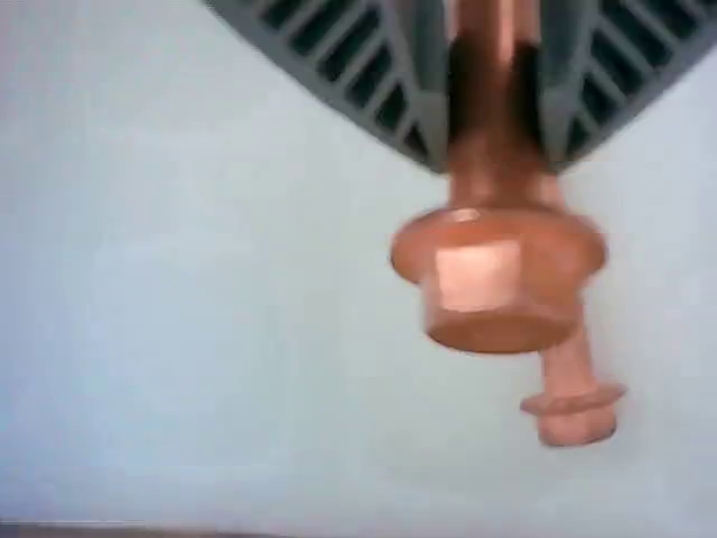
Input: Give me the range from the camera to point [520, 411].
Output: Estimated at 23.1 centimeters.
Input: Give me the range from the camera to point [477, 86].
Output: Estimated at 8.5 centimeters.
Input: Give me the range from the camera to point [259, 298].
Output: Estimated at 20.2 centimeters.
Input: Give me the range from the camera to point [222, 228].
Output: Estimated at 19.9 centimeters.
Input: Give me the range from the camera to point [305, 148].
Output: Estimated at 20.7 centimeters.
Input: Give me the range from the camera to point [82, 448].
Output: Estimated at 18.8 centimeters.
